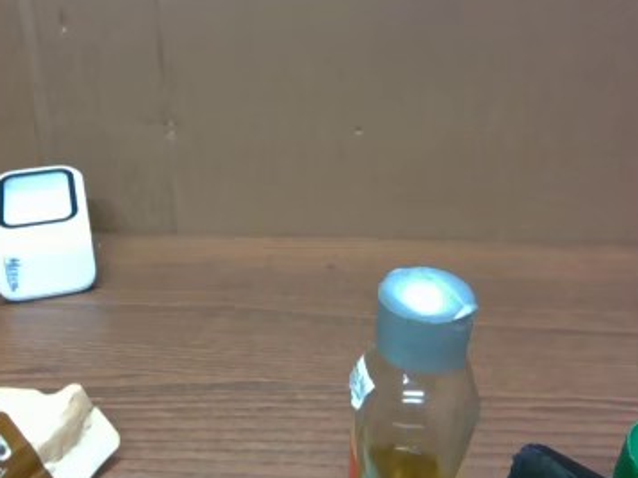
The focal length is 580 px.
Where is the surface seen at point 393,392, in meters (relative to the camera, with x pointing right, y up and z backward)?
(0.024, -0.052, -0.200)

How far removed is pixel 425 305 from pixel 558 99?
44.7 cm

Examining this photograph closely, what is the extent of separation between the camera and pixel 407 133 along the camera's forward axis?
0.590 m

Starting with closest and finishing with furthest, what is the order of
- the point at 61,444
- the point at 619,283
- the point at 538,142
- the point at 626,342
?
1. the point at 61,444
2. the point at 626,342
3. the point at 619,283
4. the point at 538,142

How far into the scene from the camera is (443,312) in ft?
0.629

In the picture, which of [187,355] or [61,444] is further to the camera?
[187,355]

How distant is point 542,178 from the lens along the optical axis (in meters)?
0.604

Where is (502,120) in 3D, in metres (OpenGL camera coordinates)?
(0.169, 0.111, -0.583)

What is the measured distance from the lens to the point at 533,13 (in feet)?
1.787

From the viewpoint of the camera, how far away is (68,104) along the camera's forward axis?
585mm

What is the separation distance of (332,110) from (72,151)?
0.282 m

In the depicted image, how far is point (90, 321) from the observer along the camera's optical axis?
46.5 cm

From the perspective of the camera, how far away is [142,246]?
24.01 inches

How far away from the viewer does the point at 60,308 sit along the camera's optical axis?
1.580 feet

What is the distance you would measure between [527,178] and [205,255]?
1.070ft

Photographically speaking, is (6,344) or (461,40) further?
(461,40)

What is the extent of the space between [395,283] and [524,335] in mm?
306

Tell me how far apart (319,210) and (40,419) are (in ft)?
1.273

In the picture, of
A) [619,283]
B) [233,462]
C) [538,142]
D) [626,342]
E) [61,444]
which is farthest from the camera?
[538,142]

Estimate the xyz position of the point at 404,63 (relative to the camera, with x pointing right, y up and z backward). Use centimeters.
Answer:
(7.6, 16.3, -56.3)

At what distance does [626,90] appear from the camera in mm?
570

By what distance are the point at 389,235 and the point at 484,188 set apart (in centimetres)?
10.3

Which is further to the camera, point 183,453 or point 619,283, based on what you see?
point 619,283
